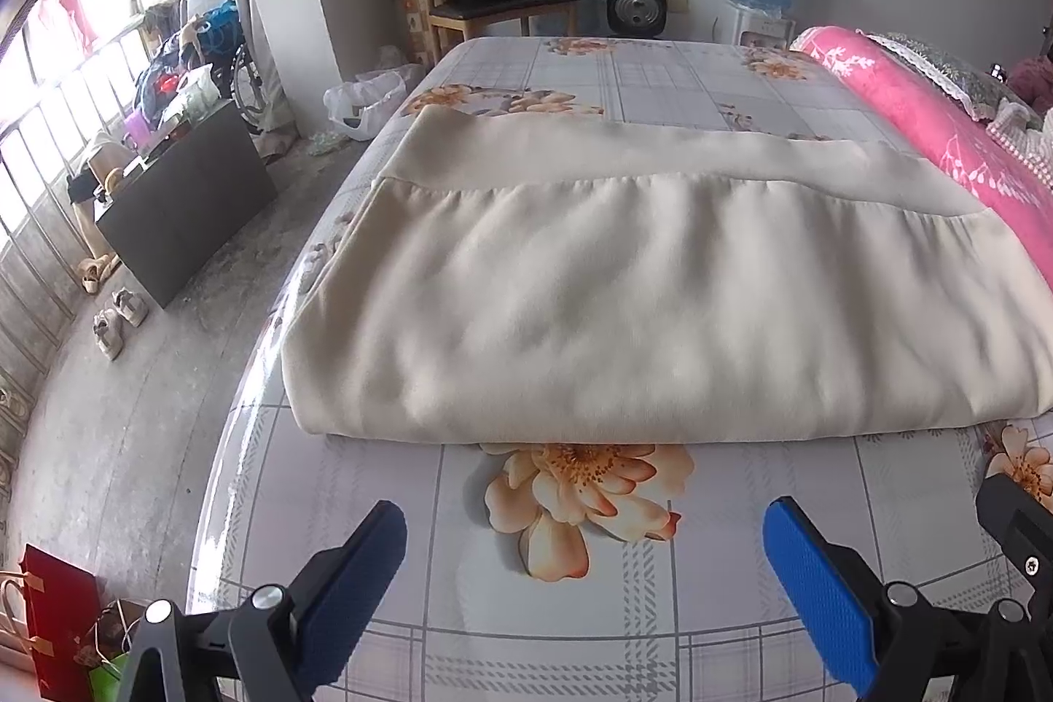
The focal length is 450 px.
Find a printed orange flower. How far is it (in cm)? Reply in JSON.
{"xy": [548, 488], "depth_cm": 18.6}
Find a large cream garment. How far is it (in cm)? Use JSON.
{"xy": [528, 277], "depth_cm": 21.0}
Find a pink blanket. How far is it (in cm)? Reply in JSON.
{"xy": [852, 60], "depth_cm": 50.5}
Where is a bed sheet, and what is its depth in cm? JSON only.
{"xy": [678, 652], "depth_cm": 14.9}
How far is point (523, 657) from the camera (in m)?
0.148
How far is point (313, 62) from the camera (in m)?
1.083
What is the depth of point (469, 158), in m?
0.262
